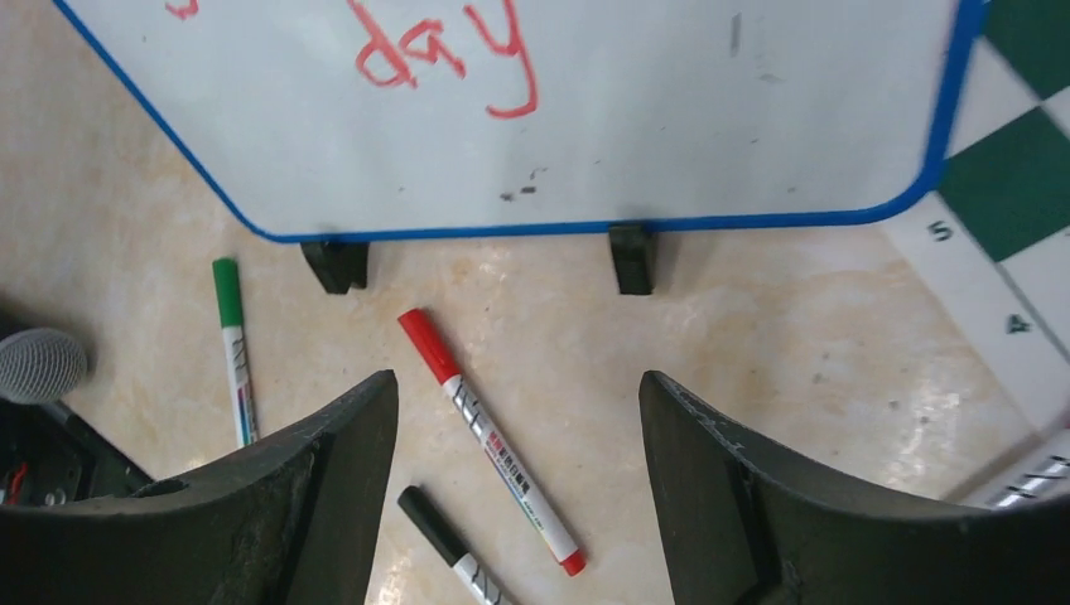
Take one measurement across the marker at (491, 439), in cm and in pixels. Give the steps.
Actual size ≈ 13.8 cm
Edges: (408, 312), (578, 571)
Apparent size = √((578 - 408)² + (571 - 312)²) = 310 px
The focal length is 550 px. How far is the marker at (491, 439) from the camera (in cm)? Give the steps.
Depth = focal length · actual size / apparent size = 550 · 13.8 / 310 = 24.5 cm
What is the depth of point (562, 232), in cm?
21.9
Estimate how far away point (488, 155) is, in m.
0.200
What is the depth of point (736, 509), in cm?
7.7
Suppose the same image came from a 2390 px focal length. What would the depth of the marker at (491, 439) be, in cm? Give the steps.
Depth = focal length · actual size / apparent size = 2390 · 13.8 / 310 = 106.4 cm
